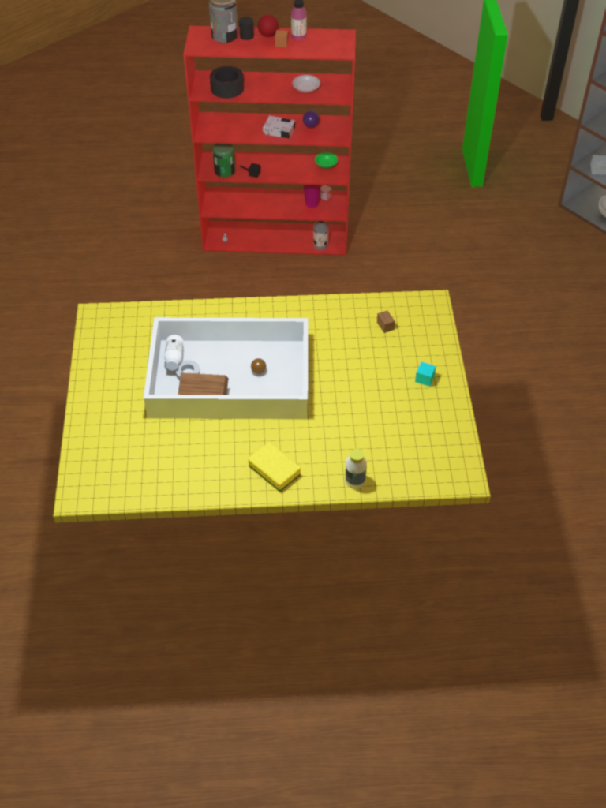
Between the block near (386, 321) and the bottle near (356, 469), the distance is 0.50 metres.
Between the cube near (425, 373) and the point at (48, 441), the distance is 1.35 metres.
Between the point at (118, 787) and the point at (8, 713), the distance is 0.36 metres.
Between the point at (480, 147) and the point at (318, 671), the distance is 2.13 metres.
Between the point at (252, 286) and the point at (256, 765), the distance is 1.73 metres.
